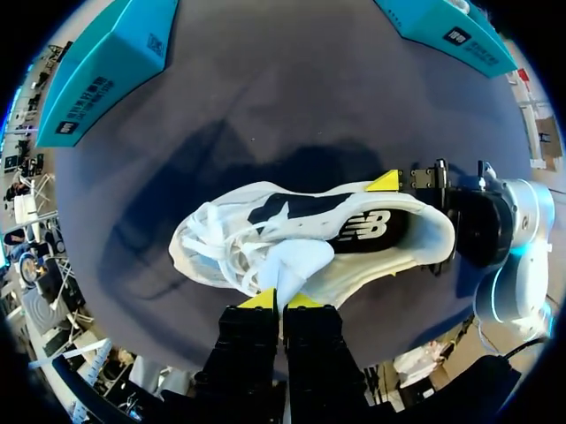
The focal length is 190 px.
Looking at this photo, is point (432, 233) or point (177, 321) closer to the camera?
point (432, 233)

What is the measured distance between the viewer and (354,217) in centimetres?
18.4

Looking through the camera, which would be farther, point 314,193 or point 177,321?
point 177,321

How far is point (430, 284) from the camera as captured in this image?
234 millimetres

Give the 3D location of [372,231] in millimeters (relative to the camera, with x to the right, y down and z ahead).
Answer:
(98, 17, 183)

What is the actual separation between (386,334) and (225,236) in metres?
0.337

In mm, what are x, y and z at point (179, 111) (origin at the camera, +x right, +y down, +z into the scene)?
(-144, -147, 204)

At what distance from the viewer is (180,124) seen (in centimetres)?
20.8

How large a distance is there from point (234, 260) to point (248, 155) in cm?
13.5

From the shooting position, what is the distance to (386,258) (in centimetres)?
16.0

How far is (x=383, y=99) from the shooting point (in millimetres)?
187

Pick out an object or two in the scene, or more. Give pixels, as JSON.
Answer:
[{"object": "tongue", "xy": [296, 263]}]

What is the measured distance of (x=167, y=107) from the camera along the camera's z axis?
20.2 cm

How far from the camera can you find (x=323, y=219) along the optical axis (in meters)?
0.115

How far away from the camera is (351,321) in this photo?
251 mm

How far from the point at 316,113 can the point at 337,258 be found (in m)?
0.169

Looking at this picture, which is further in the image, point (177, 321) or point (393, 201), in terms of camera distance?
point (177, 321)

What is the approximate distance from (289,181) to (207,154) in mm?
110
